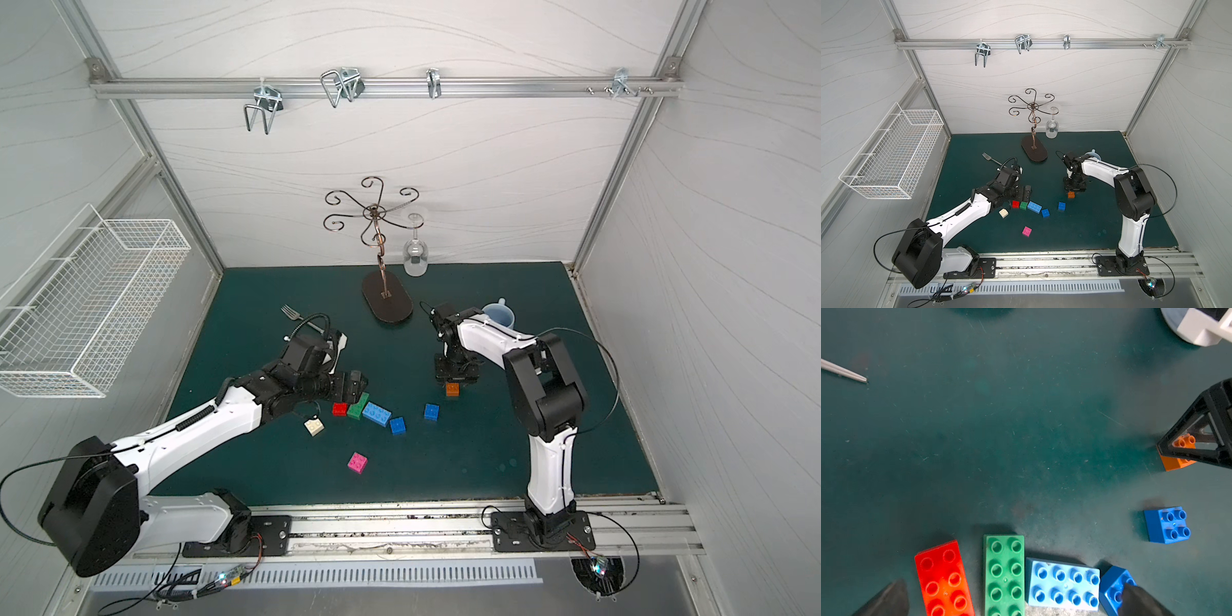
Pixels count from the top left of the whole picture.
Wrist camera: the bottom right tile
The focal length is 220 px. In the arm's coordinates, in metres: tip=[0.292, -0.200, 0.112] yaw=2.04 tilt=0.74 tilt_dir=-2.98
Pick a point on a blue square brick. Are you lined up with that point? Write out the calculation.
Blue square brick: pixel (1111, 584)
Going straight down, the gripper lands at: (986, 567)
Offset right in the image ≈ 0.111 m
Offset up in the image ≈ -0.017 m
Image right, in the arm's axes = (cos(yaw), sin(yaw)) = (cos(2.04), sin(2.04)) = (-0.452, 0.892)
Image up, in the arm's axes = (-sin(yaw), cos(yaw)) = (-0.892, -0.452)
Move = offset right * image right + offset up * image up = 0.111 * (-0.452, 0.892) + (-0.017) * (-0.892, -0.452) = (-0.035, 0.107) m
Goal = tip + move = (0.292, -0.200) + (-0.035, 0.107) = (0.257, -0.093) m
Length of the move = sqrt((-0.035)^2 + 0.107^2) = 0.113 m
Lined up (within 0.02 m)? 0.113 >= 0.02, so no
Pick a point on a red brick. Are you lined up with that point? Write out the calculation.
Red brick: pixel (945, 595)
Going straight down, the gripper lands at: (986, 567)
Offset right in the image ≈ -0.030 m
Offset up in the image ≈ -0.016 m
Image right, in the arm's axes = (cos(yaw), sin(yaw)) = (cos(2.04), sin(2.04)) = (-0.452, 0.892)
Image up, in the arm's axes = (-sin(yaw), cos(yaw)) = (-0.892, -0.452)
Move = offset right * image right + offset up * image up = -0.030 * (-0.452, 0.892) + (-0.016) * (-0.892, -0.452) = (0.028, -0.020) m
Goal = tip + move = (0.292, -0.200) + (0.028, -0.020) = (0.320, -0.220) m
Length of the move = sqrt(0.028^2 + (-0.020)^2) = 0.034 m
Lined up (within 0.02 m)? 0.034 >= 0.02, so no
